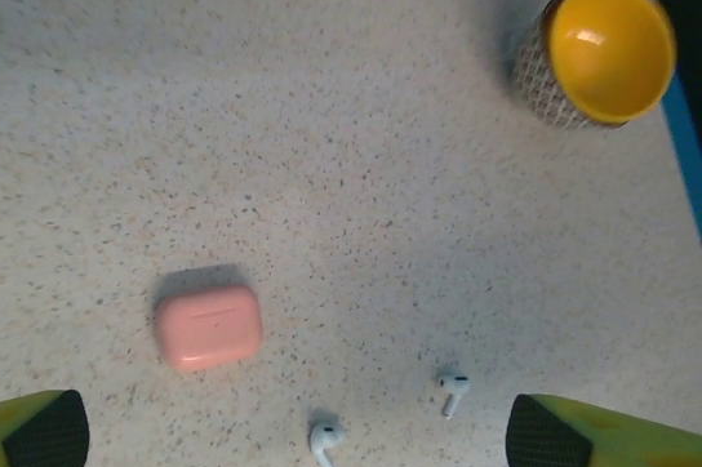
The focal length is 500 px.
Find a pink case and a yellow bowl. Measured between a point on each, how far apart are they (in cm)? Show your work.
Pink case: at (209, 327), depth ≈ 28.0 cm
Yellow bowl: at (605, 52), depth ≈ 42.2 cm
Gap in the image plane ≈ 37.5 cm
Depth gap = 42.2 - 28.0 = 14.2 cm
Total distance = sqrt(gap in the image plane^2 + depth gap^2) = sqrt(37.5^2 + 14.2^2) = 40.1 cm
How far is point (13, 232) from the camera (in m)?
0.266
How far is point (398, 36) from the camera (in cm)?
40.5
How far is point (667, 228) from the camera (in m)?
0.508
